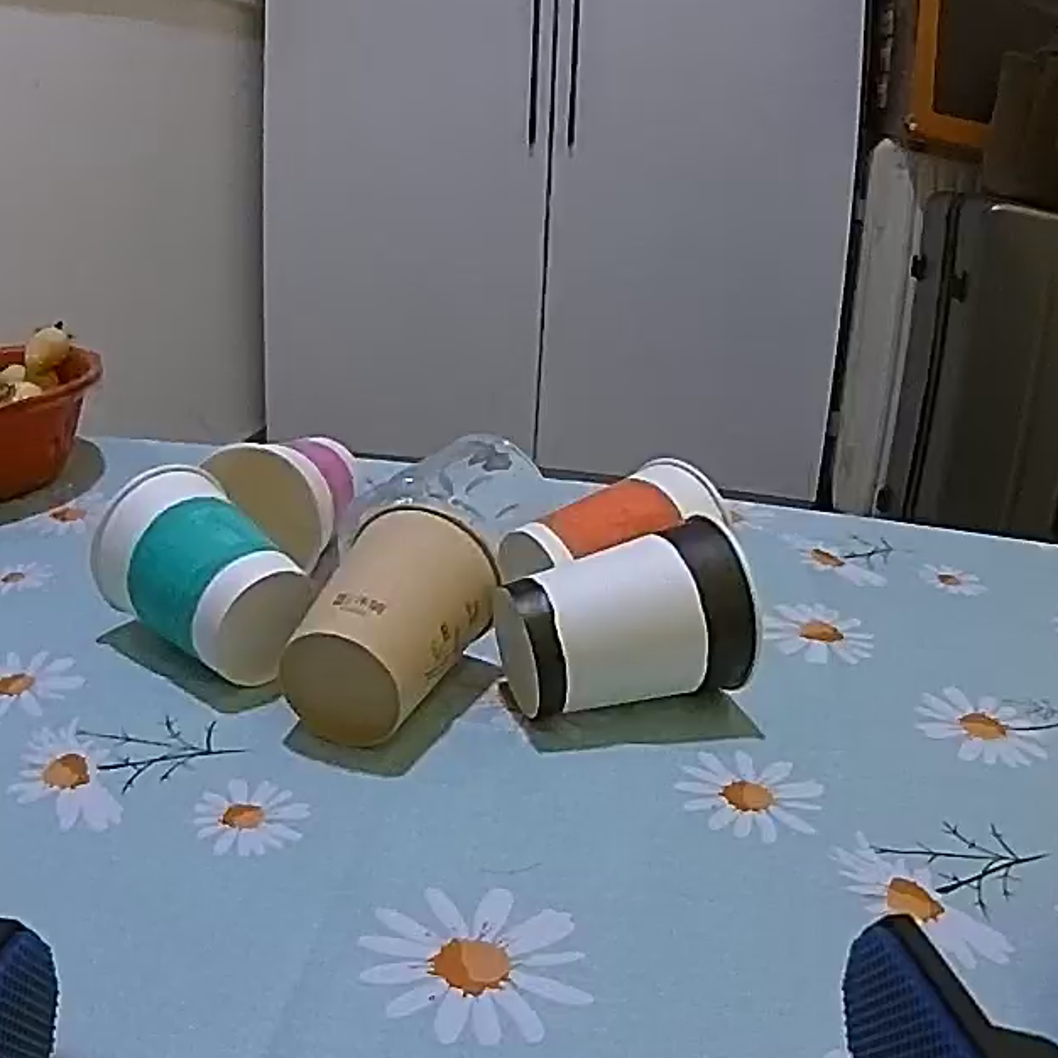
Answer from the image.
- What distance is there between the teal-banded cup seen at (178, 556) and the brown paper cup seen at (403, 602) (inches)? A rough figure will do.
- Approximately 4 inches.
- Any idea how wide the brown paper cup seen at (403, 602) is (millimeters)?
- Maybe 55 millimeters.
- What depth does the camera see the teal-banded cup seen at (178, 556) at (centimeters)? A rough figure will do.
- It's 42 centimeters away.
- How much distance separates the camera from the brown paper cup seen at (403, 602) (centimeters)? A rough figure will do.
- Its depth is about 39 centimeters.
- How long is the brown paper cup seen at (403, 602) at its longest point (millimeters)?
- I make the brown paper cup seen at (403, 602) about 103 millimeters.
